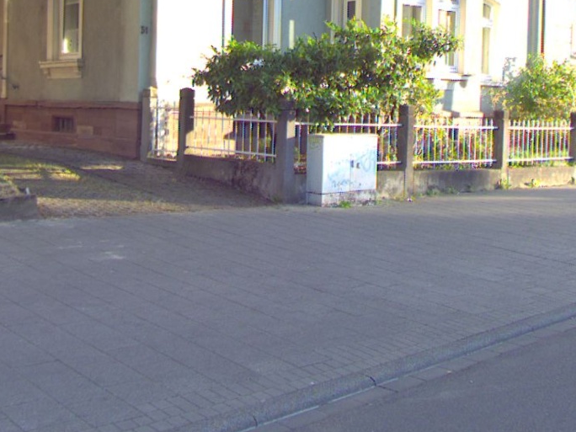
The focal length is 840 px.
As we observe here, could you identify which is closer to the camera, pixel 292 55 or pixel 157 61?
pixel 292 55

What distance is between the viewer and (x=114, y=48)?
14.6m

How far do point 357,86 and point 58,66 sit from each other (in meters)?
7.03

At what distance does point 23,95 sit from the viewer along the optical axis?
17311 mm

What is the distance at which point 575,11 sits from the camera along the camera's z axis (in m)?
23.4

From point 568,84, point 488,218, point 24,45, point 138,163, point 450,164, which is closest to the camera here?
point 488,218

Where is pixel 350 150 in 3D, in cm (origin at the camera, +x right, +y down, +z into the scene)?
(87, -90, 1185)

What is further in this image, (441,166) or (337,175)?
(441,166)

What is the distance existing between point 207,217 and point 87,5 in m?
7.16

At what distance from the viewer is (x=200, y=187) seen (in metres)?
11.9

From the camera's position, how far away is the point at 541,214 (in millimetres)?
11828

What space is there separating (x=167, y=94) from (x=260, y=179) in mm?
3135

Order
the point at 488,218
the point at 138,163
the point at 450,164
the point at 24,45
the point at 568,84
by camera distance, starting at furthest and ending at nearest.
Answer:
the point at 568,84 > the point at 24,45 > the point at 450,164 > the point at 138,163 > the point at 488,218

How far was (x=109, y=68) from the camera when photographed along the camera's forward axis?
1480 centimetres

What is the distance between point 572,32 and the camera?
2343 centimetres

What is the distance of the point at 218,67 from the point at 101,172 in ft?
7.70

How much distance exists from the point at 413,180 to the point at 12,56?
943 centimetres

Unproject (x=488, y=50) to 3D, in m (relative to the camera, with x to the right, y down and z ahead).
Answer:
(5.07, -4.10, 21.64)

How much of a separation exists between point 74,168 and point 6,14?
6.62 meters

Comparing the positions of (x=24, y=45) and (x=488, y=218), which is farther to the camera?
(x=24, y=45)

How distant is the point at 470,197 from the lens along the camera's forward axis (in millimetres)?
13142

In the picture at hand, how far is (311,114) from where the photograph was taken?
11821 mm

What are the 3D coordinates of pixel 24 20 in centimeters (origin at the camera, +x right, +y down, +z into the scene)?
(-562, -398, 1709)
